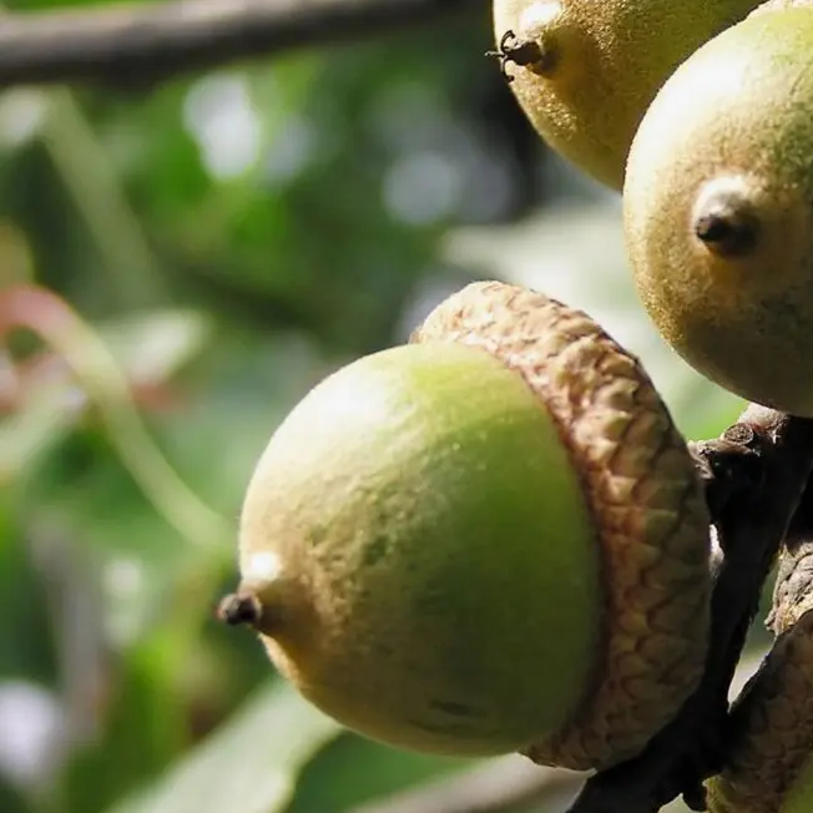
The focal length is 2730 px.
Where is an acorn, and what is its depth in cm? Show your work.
Pixel: (481, 540)
Edges: (272, 438), (703, 646)
Span in the image = √((703 − 272)² + (646 − 438)²) = 479 px
True span ≈ 2.2 cm
Distance = focal length × true span ÷ span in the image = 2730 × 2.2 ÷ 479 = 12.5 cm
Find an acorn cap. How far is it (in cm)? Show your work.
Pixel: (619, 508)
Edges: (549, 298), (663, 721)
Span in the image = √((663 − 549)² + (721 − 298)²) = 438 px
True span ≈ 2.0 cm
Distance = focal length × true span ÷ span in the image = 2730 × 2.0 ÷ 438 = 12.5 cm
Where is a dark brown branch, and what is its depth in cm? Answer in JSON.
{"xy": [692, 735], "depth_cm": 13.0}
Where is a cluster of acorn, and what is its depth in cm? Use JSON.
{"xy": [787, 296], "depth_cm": 12.3}
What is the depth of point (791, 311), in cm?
12.3
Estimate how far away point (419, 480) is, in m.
0.122
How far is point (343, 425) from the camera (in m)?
0.124
